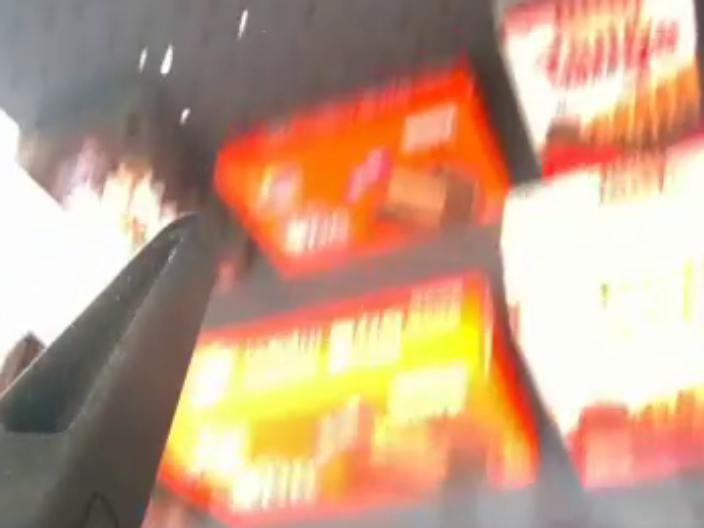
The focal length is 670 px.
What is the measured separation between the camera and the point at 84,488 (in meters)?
0.073

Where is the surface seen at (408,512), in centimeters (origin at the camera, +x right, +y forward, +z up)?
(2.9, 32.8, -12.4)

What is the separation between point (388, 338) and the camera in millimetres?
277

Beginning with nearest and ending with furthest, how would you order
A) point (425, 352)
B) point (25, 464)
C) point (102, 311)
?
point (25, 464) → point (102, 311) → point (425, 352)

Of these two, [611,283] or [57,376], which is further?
[611,283]

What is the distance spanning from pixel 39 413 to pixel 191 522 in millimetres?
328

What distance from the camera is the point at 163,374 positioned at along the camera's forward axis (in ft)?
0.320

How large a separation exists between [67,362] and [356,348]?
20.2 cm

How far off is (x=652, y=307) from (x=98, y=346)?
179 millimetres

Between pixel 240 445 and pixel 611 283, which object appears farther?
pixel 240 445

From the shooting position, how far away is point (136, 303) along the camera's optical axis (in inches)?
3.77

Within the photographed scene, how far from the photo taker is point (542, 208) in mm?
250

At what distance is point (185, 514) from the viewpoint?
0.374 meters

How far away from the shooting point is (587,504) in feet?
0.961

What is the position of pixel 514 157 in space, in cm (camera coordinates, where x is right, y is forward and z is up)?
(11.7, 46.9, 7.6)

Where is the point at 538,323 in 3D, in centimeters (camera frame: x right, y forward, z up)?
(6.5, 22.4, -2.1)

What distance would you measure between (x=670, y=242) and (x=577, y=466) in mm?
138

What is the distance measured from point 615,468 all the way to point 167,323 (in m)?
0.254

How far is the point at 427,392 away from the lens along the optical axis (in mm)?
265

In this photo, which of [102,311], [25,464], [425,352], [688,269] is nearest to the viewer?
[25,464]

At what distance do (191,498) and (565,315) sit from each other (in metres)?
0.249

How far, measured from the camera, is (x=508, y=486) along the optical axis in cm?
31.4
